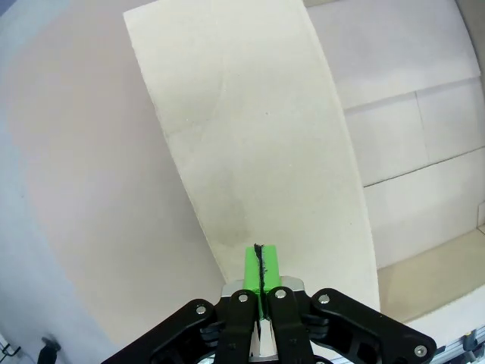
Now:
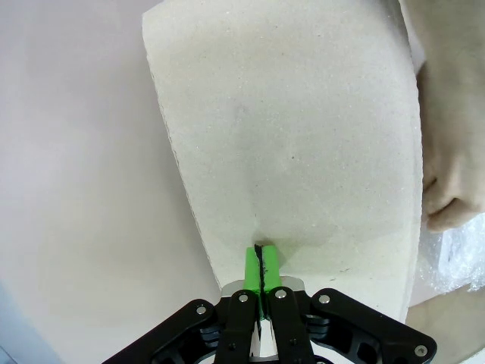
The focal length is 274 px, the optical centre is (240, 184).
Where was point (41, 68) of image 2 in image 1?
[99, 85]
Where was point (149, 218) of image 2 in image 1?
[181, 184]
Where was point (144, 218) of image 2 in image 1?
[177, 184]
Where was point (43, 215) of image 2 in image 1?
[99, 192]
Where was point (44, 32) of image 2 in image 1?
[99, 60]
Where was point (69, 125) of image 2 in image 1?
[122, 122]
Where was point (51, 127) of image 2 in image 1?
[109, 125]
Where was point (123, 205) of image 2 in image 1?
[162, 176]
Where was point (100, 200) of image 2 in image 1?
[145, 174]
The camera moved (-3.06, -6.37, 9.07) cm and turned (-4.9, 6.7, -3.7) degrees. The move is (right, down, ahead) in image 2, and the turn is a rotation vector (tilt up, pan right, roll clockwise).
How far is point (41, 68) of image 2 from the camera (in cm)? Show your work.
Same point in image 1: (99, 85)
Lens distortion: too large to triangulate
Depth by eye ≈ 18.2 cm
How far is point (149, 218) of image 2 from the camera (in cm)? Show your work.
Same point in image 1: (181, 184)
Lens distortion: small
With the camera's turn undone = (181, 184) rotated by (4.9, -6.7, 3.7) degrees = (147, 155)
Shift in y = 155 - 218 = -63 px
Pixels from centre = 155 - 184 = -29 px
Depth = (focal length · move down - pixels from centre · move ahead) / shift = (274 · (-6.37) - (-29) · 9.07) / (-63) = (-1745.38 - (-263.03)) / (-63) = -1482.35 / (-63) = 23.5 cm
